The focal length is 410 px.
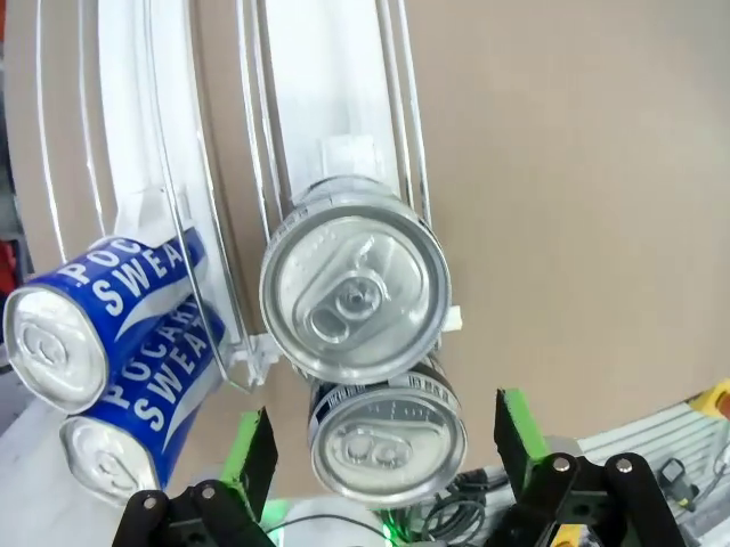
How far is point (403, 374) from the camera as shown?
13.0cm

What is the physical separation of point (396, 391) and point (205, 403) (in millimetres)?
217

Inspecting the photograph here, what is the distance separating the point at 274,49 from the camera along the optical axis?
0.685 ft

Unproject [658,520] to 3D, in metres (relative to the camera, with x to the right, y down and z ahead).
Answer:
(0.063, 0.049, 0.065)

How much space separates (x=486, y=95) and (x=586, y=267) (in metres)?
0.14

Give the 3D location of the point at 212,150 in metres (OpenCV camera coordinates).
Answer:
(-0.098, -0.088, 0.228)

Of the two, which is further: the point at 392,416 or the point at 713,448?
the point at 713,448

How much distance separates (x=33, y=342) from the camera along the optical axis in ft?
0.38

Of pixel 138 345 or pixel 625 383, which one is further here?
pixel 625 383

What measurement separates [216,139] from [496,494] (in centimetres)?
56.2

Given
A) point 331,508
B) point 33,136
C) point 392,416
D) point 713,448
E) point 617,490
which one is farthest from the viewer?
point 713,448

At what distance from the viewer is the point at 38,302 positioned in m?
0.11

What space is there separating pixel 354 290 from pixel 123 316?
9.1 cm

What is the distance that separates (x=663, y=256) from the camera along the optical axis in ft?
0.92

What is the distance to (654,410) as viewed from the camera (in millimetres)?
336

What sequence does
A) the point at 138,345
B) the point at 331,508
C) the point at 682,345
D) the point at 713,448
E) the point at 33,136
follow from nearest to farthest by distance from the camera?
1. the point at 138,345
2. the point at 33,136
3. the point at 682,345
4. the point at 331,508
5. the point at 713,448

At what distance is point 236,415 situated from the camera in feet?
0.96

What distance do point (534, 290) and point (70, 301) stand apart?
0.898 feet

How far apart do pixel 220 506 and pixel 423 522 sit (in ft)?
1.58

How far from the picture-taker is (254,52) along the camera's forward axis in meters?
0.21

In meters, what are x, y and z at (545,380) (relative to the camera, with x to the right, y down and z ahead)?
(0.139, 0.069, 0.306)

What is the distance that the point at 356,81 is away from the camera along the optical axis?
21.9 centimetres

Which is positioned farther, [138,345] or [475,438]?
[475,438]
